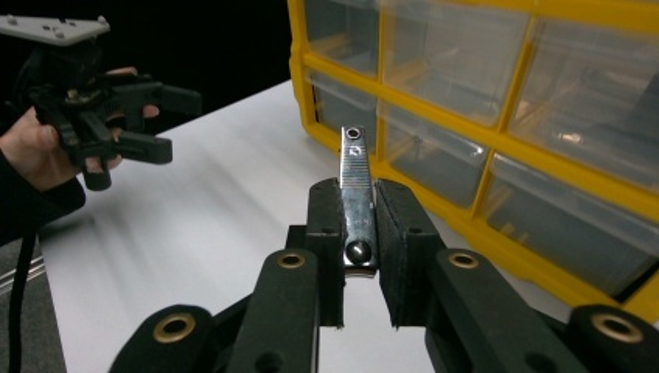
I'd like the distance from the camera to the metal nail clipper. Use a full sentence. By my estimate, the metal nail clipper is 4.4 in from the camera.
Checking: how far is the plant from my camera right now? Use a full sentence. I'd need a view that shows the plant, and this one doesn't.
Work out how far point (639,104) is from the camera's viewpoint. Use a full sentence. The estimated depth of point (639,104) from the camera is 7.1 in.
